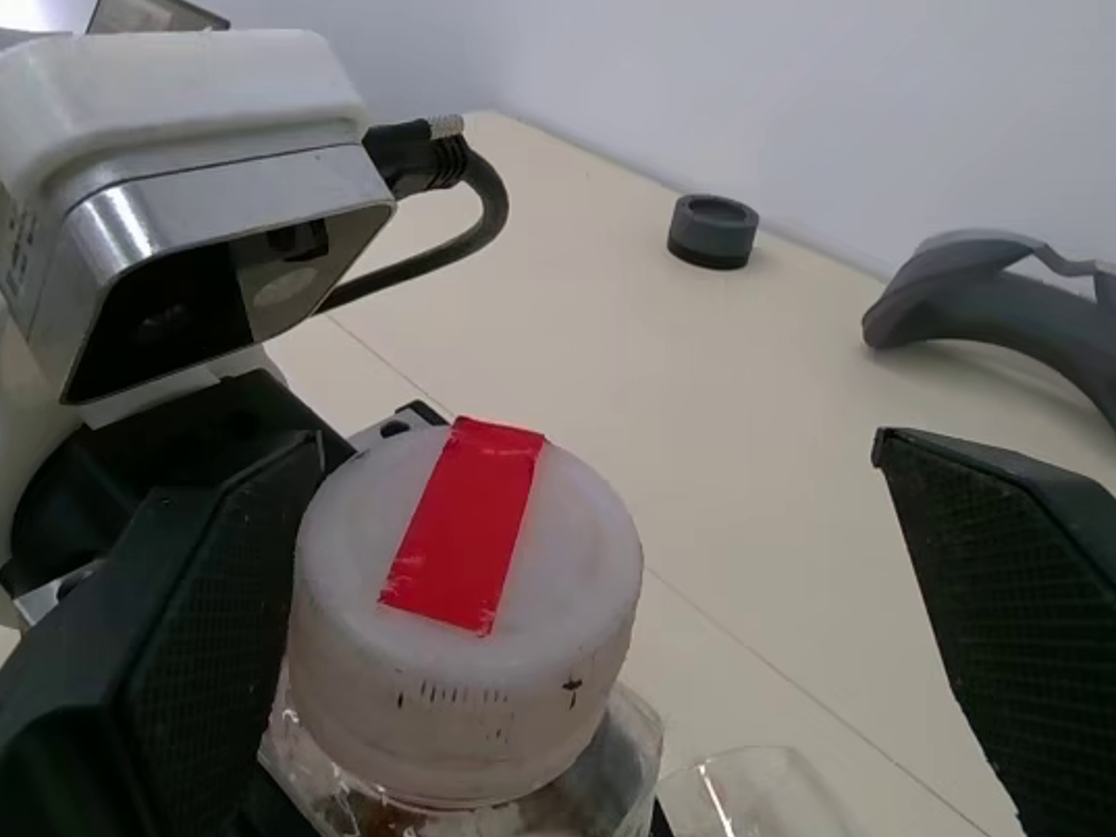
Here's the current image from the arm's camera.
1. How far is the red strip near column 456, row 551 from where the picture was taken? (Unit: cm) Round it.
9 cm or so.
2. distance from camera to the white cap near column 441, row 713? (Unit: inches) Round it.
About 3 in.
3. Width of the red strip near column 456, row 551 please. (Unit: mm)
About 12 mm, judging by the image.
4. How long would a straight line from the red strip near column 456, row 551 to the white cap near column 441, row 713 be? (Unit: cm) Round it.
Around 2 cm, point to point.
